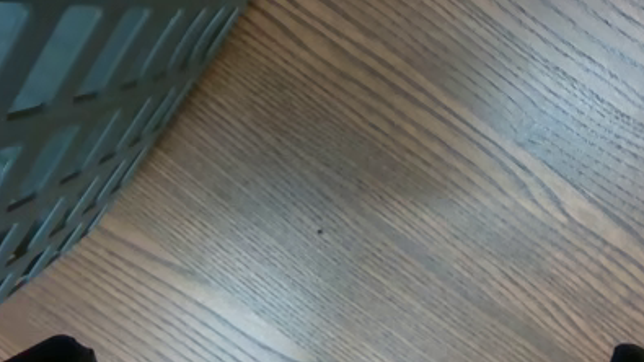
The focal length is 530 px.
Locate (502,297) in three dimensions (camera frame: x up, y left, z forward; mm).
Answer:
(-62, -96, 276)

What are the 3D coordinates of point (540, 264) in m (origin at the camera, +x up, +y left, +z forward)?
(-0.043, -0.113, 0.268)

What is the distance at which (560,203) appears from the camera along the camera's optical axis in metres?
0.259

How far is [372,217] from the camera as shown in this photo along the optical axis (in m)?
0.279

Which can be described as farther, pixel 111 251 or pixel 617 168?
pixel 111 251

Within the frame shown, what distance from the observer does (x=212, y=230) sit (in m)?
0.297

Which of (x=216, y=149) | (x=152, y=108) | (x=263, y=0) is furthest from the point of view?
(x=216, y=149)

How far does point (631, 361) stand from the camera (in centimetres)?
8.5

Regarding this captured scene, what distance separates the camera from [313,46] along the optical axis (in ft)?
0.862

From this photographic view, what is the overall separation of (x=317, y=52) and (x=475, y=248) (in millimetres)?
129

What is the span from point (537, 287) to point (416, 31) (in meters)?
0.145

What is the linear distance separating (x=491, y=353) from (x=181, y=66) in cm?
21.7

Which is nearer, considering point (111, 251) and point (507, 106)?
point (507, 106)

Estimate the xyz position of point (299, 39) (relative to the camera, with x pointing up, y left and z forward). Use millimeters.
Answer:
(70, 11, 263)

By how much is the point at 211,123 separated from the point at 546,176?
0.570 ft

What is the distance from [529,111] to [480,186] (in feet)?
0.143

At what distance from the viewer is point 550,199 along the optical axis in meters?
0.259

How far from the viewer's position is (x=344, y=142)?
272mm

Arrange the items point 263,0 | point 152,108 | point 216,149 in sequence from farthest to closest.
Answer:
point 216,149 → point 263,0 → point 152,108

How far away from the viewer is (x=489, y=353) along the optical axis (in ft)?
0.935

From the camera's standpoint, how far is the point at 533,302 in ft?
0.897

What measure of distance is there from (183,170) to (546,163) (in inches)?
7.45
